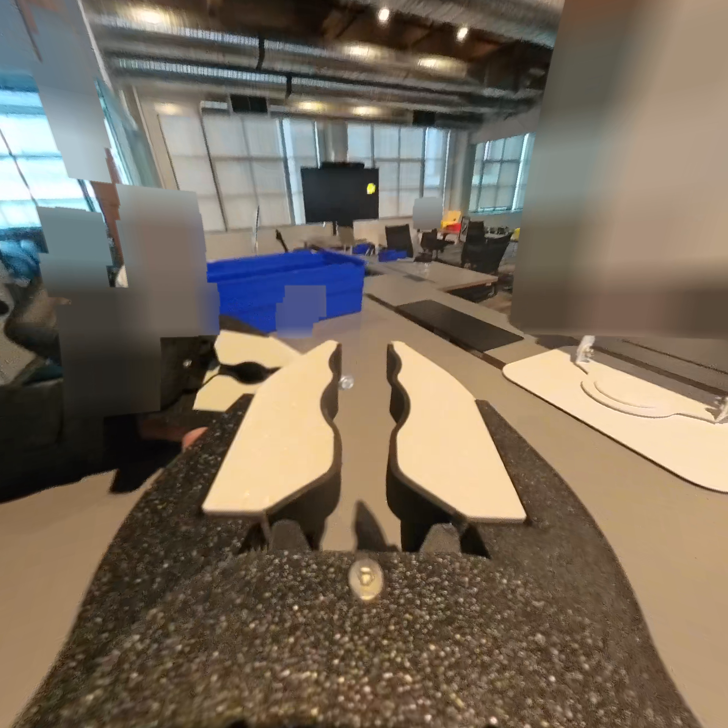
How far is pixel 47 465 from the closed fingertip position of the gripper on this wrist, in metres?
0.29

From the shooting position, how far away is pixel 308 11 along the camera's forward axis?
10.989 ft

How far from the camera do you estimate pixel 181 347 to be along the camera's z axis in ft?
0.77

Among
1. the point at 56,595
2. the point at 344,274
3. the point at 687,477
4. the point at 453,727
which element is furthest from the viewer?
the point at 344,274

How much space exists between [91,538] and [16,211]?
5984 millimetres

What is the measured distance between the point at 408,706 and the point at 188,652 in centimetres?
2.9

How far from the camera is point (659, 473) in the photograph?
25.6 centimetres

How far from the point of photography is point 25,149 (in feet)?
12.27

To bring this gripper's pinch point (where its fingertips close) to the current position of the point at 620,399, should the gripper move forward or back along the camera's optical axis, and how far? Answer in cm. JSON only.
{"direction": "forward", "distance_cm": 18.8}

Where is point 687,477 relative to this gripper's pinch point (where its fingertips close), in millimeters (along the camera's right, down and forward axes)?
(262, 102, 103)

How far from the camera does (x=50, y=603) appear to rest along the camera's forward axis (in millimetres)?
187

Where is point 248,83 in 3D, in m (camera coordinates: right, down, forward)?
(-1.529, -3.708, 4.045)

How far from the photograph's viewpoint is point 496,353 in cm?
45.2

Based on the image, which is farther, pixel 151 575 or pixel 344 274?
pixel 344 274

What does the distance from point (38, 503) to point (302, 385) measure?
0.31 meters

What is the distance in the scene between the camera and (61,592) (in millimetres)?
193

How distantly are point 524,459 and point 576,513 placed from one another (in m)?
0.01

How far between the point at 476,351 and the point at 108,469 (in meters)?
0.46

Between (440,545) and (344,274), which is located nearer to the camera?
(440,545)

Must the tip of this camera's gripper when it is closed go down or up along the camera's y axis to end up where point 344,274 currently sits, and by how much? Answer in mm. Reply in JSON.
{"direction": "up", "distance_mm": 156}

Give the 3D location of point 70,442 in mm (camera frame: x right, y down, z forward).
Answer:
(-240, 64, 250)

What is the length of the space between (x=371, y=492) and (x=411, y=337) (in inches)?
12.42

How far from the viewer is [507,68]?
4.75 metres

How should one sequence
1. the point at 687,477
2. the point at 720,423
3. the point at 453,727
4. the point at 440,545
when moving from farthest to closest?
the point at 720,423
the point at 687,477
the point at 440,545
the point at 453,727

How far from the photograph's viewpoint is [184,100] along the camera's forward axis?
4.65 metres

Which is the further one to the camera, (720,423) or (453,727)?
(720,423)

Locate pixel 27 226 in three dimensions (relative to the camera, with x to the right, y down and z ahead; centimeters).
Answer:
(-435.5, -178.4, 395.3)
